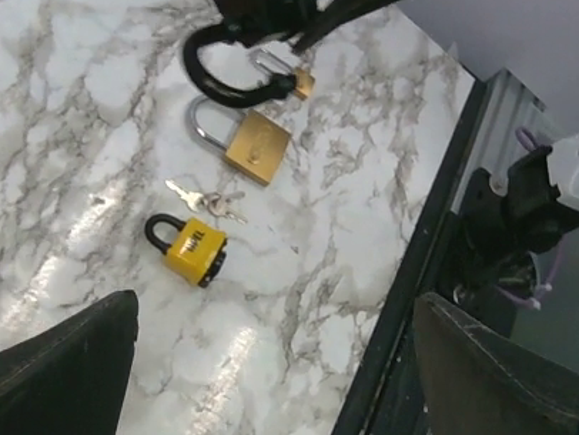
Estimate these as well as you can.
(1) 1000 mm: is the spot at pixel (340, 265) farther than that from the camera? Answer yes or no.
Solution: no
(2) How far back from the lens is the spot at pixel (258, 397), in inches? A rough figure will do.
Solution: approximately 18 in
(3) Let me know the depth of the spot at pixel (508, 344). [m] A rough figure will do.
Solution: approximately 0.10 m
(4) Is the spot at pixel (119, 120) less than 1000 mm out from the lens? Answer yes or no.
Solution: yes
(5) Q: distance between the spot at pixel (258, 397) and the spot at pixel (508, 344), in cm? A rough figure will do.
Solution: approximately 38 cm
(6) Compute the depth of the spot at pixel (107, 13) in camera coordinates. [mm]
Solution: approximately 534 mm
